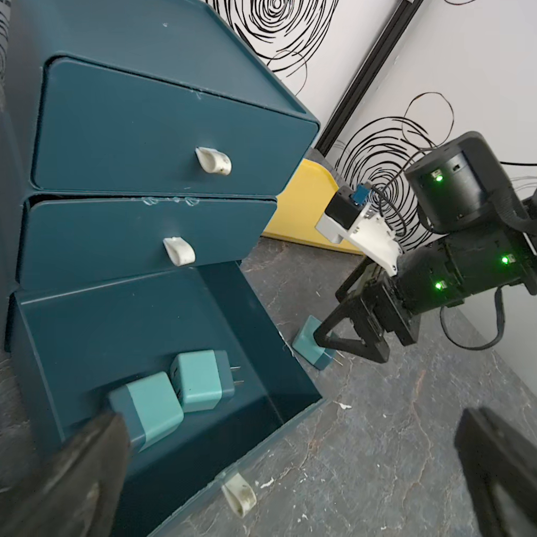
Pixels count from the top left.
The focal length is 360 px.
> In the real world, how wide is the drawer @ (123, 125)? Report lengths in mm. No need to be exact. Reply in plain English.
Looks like 70 mm.
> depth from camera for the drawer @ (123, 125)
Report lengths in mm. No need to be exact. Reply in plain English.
Its depth is about 190 mm.
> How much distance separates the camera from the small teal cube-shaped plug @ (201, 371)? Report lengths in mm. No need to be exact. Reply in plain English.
Roughly 302 mm from the viewpoint.
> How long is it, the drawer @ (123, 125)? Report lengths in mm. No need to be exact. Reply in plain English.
I'd put the drawer @ (123, 125) at 177 mm.
